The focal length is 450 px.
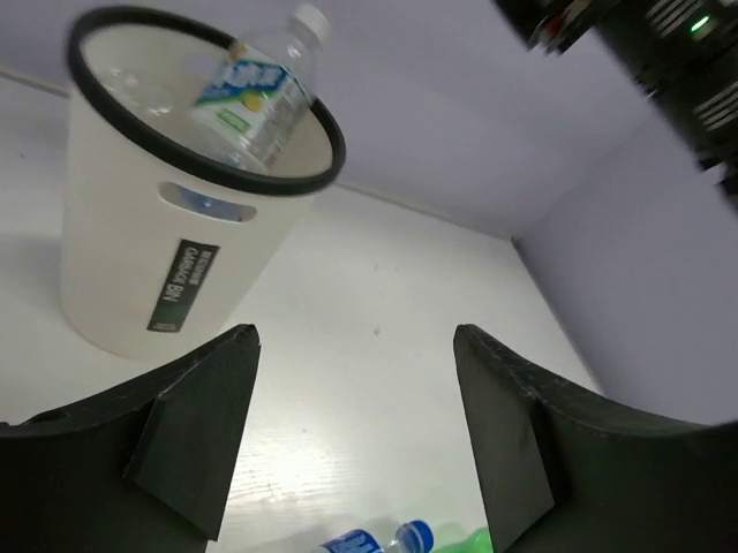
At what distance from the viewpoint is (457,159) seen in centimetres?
89.2

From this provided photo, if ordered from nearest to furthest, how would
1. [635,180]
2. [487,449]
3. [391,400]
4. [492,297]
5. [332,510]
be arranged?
1. [487,449]
2. [332,510]
3. [391,400]
4. [492,297]
5. [635,180]

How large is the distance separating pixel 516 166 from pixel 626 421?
94.9 centimetres

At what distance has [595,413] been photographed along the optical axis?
0.246 ft

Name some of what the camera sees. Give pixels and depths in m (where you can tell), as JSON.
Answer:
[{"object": "blue-capped bottle", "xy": [369, 542]}, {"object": "bin", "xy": [128, 265], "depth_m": 0.326}]

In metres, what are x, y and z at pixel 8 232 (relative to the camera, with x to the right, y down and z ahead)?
(-0.348, -0.049, 0.427)

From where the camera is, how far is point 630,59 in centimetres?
24.8

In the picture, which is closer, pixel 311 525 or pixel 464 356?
pixel 464 356

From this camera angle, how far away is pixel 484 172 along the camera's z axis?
93.7 centimetres

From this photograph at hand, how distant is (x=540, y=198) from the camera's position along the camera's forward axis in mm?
1036

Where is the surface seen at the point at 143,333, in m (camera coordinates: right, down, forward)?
(-0.196, 0.043, 0.385)

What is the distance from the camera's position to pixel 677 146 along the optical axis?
0.861 meters

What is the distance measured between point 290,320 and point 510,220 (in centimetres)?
70.8

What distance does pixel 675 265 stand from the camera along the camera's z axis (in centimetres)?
83.3

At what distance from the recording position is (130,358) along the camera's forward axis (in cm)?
41.2

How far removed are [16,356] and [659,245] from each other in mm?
987

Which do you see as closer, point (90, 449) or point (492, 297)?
point (90, 449)

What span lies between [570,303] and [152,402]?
3.378 ft
